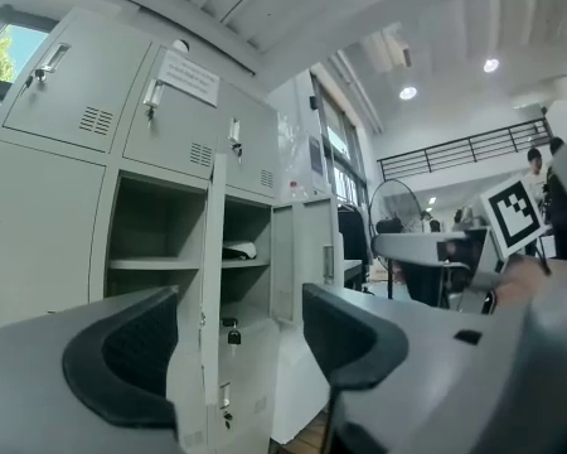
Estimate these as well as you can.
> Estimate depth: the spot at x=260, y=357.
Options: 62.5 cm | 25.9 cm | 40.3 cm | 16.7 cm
62.5 cm
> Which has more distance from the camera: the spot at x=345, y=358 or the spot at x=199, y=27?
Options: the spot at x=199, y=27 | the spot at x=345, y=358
the spot at x=199, y=27
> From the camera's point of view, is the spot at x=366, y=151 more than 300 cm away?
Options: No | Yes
Yes
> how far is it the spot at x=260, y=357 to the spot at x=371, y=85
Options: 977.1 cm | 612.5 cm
612.5 cm
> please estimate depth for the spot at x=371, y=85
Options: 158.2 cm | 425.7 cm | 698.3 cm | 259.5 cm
425.7 cm
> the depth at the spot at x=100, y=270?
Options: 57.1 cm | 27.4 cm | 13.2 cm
27.4 cm
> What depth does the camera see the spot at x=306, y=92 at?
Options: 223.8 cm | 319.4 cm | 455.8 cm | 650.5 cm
223.8 cm
